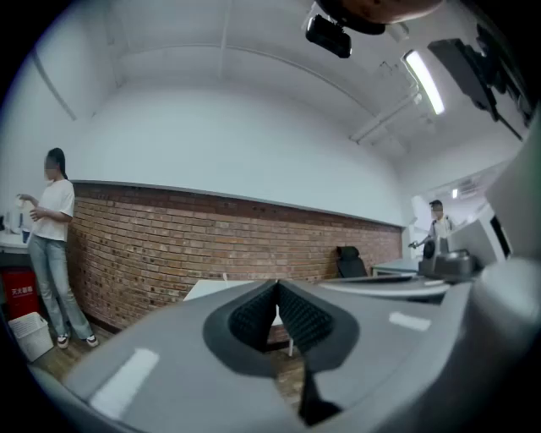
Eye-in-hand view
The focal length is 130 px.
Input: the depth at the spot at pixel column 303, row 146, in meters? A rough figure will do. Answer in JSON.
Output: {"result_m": 1.26}
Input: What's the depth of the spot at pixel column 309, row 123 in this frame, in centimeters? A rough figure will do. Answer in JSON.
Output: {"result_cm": 142}
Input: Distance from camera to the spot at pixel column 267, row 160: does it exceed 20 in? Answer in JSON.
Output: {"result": true}
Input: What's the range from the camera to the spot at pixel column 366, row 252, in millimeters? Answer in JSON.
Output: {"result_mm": 1456}
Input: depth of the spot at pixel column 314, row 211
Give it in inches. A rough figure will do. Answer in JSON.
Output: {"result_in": 50}
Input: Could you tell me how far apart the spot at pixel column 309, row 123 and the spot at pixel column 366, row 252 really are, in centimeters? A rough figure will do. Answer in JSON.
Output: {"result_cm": 187}
